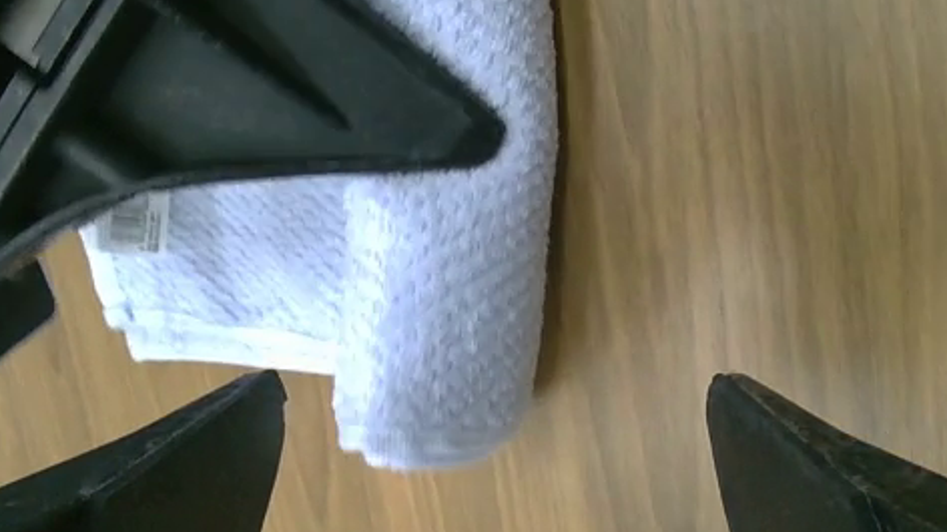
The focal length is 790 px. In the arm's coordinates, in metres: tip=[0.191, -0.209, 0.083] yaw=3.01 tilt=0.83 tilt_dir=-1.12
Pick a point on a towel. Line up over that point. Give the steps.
Towel: at (388, 284)
Where the gripper would land: (637, 311)
Offset right in the image: about -0.040 m
Offset up in the image: about 0.013 m
Image right, in the arm's axes = (cos(yaw), sin(yaw)) = (cos(3.01), sin(3.01)) = (-0.991, 0.131)
Image up, in the arm's axes = (-sin(yaw), cos(yaw)) = (-0.131, -0.991)
Move = offset right * image right + offset up * image up = -0.040 * (-0.991, 0.131) + 0.013 * (-0.131, -0.991) = (0.038, -0.018) m
Target = tip + move = (0.191, -0.209) + (0.038, -0.018) = (0.229, -0.227) m
Distance to move = sqrt(0.038^2 + (-0.018)^2) = 0.042 m
Lined up before moving (within 0.02 m)? 0.042 >= 0.02, so no
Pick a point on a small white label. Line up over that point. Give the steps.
Small white label: at (133, 227)
Where the gripper would land: (637, 311)
Offset right in the image: about -0.180 m
Offset up in the image: about 0.013 m
Image right, in the arm's axes = (cos(yaw), sin(yaw)) = (cos(3.01), sin(3.01)) = (-0.991, 0.131)
Image up, in the arm's axes = (-sin(yaw), cos(yaw)) = (-0.131, -0.991)
Move = offset right * image right + offset up * image up = -0.180 * (-0.991, 0.131) + 0.013 * (-0.131, -0.991) = (0.177, -0.036) m
Target = tip + move = (0.191, -0.209) + (0.177, -0.036) = (0.368, -0.245) m
Distance to move = sqrt(0.177^2 + (-0.036)^2) = 0.181 m
Lined up before moving (within 0.02 m)? 0.181 >= 0.02, so no
